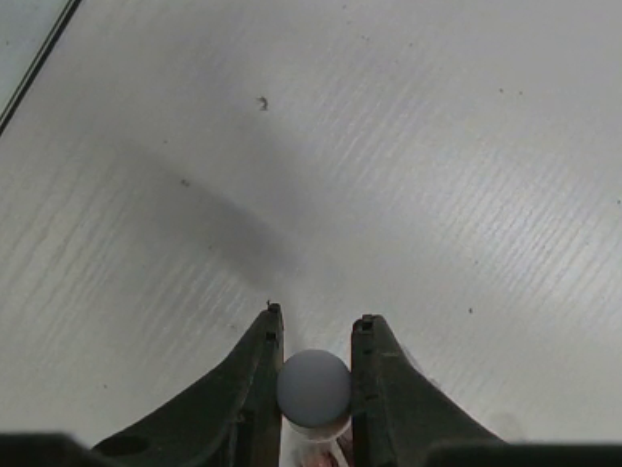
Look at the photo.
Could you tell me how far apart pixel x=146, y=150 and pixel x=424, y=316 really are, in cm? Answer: Approx. 9 cm.
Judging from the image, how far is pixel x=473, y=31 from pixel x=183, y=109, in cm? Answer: Approx. 8 cm.
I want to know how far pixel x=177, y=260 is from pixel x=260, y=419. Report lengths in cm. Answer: Approx. 9 cm.
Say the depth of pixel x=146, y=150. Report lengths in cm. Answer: Approx. 16 cm.
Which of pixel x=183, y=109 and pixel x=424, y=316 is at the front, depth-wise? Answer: Pixel x=183, y=109.
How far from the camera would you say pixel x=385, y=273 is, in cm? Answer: Approx. 18 cm.
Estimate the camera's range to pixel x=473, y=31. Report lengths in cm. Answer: Approx. 17 cm.
